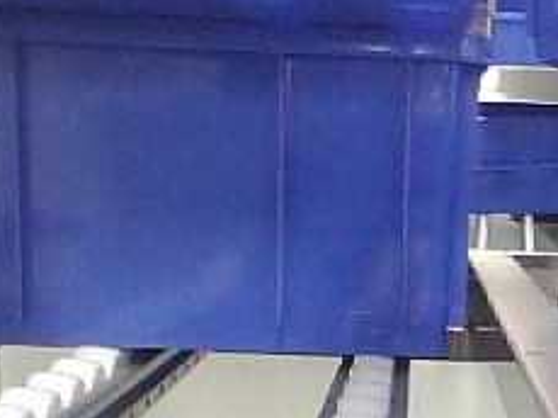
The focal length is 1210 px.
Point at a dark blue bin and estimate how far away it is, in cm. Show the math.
Location: (69, 178)
Endpoints: (136, 344), (146, 21)
Span in the image = √((146 − 136)² + (344 − 21)²) = 323 px
Physical span ≈ 16.4 cm
Depth = focal length × physical span / span in the image = 1210 × 16.4 / 323 = 61.4 cm
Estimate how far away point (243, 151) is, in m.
0.62
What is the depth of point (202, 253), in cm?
63.7
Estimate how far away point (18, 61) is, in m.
0.61
